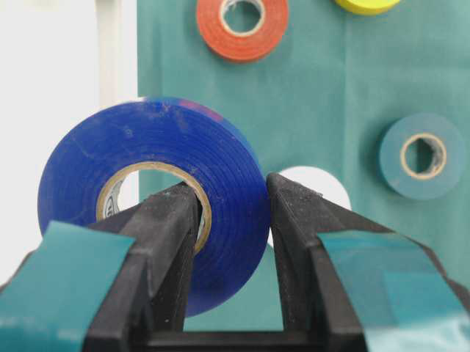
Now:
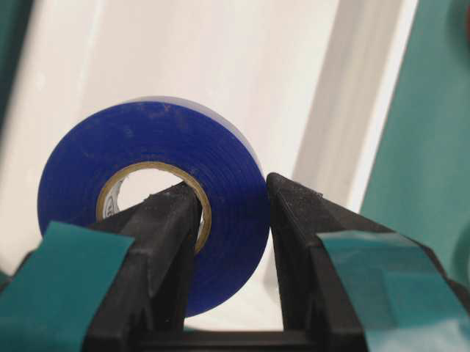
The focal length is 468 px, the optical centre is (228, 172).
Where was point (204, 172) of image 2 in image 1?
moved
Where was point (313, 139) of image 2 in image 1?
hidden
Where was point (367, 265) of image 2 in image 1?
on the gripper
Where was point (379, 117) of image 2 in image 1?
hidden
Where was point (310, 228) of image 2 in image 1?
on the gripper
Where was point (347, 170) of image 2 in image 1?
hidden
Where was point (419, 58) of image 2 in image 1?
[170, 68]
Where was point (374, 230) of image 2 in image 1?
on the gripper
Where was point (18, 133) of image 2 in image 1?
out of view
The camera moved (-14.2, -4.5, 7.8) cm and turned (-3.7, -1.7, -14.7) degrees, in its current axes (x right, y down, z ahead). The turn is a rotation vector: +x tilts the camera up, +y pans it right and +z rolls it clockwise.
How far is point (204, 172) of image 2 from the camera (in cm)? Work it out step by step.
In image 1: it moved, so can't triangulate
Depth by eye ≈ 14.4 cm
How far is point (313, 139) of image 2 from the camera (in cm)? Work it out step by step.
In image 1: hidden, so can't triangulate
Depth by eye ≈ 32.6 cm
